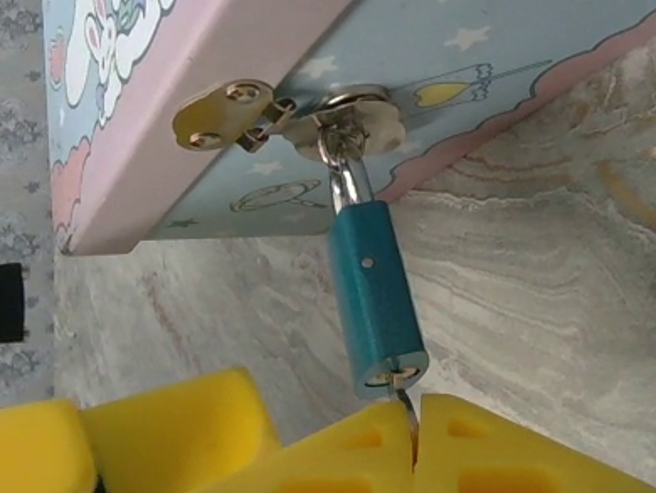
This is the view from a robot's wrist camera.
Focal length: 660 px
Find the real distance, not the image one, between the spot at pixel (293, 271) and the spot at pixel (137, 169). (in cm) Approximately 10.8 centimeters
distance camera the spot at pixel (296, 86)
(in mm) Approximately 98 millimeters
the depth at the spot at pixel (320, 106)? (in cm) Approximately 10.3 centimeters
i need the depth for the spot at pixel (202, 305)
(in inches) Approximately 11.8 inches
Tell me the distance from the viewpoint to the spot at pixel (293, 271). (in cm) Approximately 22.4 centimeters
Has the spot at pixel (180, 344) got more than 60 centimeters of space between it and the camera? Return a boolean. False
